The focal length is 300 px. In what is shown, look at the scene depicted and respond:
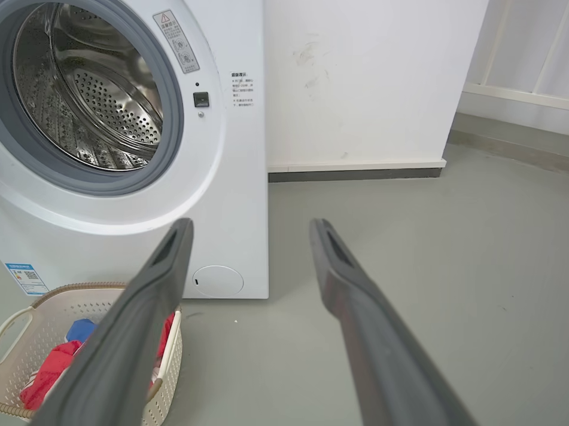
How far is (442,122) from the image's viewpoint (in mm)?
1092

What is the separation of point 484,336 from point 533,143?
1127mm

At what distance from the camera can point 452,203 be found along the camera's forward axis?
1075 millimetres

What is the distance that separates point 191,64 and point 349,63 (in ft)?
2.265

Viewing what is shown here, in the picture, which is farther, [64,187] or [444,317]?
[444,317]

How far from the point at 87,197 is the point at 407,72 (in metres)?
0.989

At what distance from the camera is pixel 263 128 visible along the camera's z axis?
446mm

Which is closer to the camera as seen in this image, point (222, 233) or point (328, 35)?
point (222, 233)

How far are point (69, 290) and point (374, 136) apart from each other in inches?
40.52

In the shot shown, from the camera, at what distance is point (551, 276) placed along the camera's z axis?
81.5 centimetres

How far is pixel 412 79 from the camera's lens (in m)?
0.999

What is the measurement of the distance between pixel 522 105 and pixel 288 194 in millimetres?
1239

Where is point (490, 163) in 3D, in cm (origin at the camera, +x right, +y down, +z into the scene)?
(85.0, -20.7, 131.9)

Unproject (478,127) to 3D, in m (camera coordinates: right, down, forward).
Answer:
(0.915, -0.407, 1.500)

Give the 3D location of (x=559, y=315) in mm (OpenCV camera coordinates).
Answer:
(619, 232, 721)

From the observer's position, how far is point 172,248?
9.2 cm

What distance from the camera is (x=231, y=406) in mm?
528

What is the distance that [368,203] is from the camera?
106.7cm

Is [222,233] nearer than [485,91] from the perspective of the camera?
Yes

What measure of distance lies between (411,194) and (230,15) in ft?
3.082

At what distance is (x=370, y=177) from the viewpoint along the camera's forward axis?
119.0 cm

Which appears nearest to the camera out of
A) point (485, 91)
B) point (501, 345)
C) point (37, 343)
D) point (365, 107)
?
point (37, 343)

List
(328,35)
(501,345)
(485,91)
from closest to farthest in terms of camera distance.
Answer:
(501,345) → (328,35) → (485,91)
